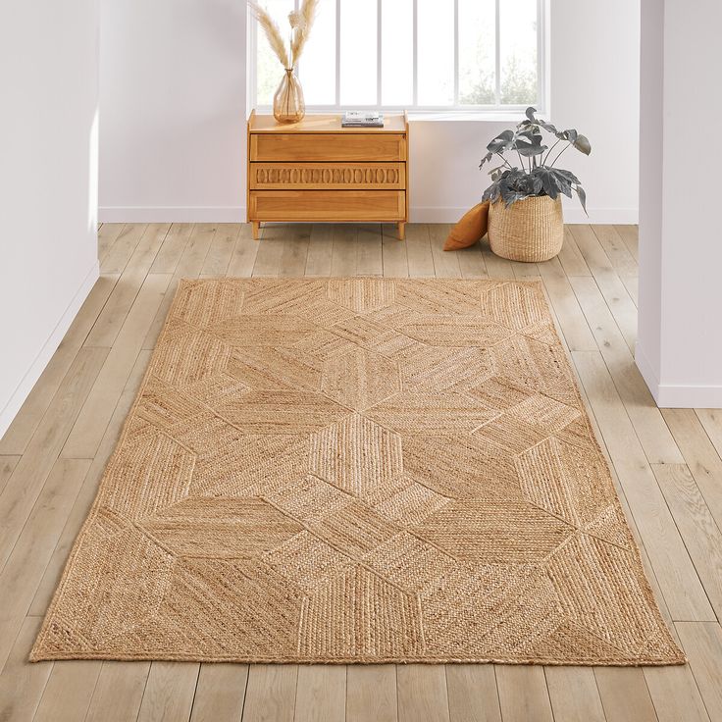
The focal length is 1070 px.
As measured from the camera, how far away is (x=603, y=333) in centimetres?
456

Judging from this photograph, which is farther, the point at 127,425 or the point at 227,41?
the point at 227,41

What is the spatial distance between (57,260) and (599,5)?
10.6 feet

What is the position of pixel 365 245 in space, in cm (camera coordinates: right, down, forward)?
(2, -61, 569)

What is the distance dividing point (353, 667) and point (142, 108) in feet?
13.5

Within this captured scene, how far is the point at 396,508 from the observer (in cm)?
321

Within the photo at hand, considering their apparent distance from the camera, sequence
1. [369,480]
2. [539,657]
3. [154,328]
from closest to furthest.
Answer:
[539,657] → [369,480] → [154,328]

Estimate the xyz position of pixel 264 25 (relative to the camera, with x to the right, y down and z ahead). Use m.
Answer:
(-0.50, -1.74, 5.56)

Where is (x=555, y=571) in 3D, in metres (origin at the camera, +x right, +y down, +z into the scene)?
(0.53, 0.57, 2.90)

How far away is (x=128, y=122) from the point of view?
591cm

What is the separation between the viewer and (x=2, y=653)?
2.60 meters

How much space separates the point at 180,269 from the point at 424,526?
2.63 m

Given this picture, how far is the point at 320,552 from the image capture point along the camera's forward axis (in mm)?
2984

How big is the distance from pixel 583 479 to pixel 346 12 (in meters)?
3.62

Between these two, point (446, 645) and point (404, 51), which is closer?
point (446, 645)

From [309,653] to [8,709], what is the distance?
27.5 inches

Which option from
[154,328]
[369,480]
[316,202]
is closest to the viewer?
[369,480]

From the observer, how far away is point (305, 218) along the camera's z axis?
18.6ft

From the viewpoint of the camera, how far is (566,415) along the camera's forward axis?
3805mm

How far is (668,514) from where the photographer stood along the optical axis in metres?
3.19

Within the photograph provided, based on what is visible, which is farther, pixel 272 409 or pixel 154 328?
pixel 154 328

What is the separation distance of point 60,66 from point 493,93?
8.77ft

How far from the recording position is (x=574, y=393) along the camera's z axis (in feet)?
13.0
